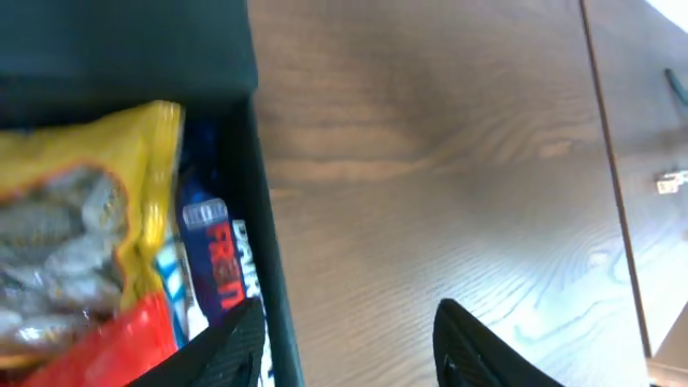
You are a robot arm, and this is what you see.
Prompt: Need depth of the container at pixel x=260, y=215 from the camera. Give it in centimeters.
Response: I'd estimate 15.0 centimeters.

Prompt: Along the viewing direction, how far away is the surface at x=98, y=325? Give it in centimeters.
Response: That's 11.9 centimeters.

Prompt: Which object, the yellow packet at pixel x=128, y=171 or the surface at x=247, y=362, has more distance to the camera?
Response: That's the yellow packet at pixel x=128, y=171.

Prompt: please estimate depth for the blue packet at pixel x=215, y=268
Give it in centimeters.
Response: Looks like 13.6 centimeters.

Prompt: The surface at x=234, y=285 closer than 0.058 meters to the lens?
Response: no

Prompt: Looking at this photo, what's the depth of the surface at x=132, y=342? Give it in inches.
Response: 4.4 inches from the camera.

